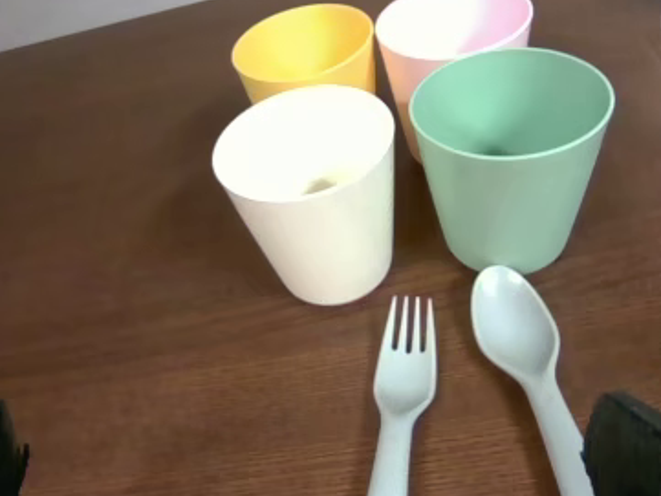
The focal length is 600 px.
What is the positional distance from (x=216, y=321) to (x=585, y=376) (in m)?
0.170

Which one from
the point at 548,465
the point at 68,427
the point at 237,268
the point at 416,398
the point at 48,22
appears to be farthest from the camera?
the point at 48,22

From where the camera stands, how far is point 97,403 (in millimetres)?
282

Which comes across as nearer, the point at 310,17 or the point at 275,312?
the point at 275,312

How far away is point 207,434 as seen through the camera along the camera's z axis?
259 millimetres

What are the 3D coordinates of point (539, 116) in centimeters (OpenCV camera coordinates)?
(9.5, -6.1, 27.2)

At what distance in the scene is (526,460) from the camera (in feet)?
0.743

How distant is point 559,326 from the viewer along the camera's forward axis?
261 millimetres

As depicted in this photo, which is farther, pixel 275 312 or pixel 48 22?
pixel 48 22

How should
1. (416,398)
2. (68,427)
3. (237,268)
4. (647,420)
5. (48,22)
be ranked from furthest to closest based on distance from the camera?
(48,22)
(237,268)
(68,427)
(416,398)
(647,420)

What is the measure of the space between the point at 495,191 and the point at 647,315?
0.090 metres

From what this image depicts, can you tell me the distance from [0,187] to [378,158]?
0.325 m

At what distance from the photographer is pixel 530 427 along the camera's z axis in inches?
9.21

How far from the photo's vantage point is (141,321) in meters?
0.311

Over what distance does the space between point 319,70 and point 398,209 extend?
0.099m

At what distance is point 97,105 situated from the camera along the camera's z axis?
47.9cm

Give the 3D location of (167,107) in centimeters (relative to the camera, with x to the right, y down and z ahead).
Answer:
(-12.7, -11.0, 45.3)

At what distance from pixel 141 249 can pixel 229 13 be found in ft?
0.974

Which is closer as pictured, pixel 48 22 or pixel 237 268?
pixel 237 268

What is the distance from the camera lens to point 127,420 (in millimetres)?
272

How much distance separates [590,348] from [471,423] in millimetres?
60

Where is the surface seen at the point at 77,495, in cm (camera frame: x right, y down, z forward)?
(-10.7, 10.5, 25.2)

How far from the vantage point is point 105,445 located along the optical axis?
0.266m
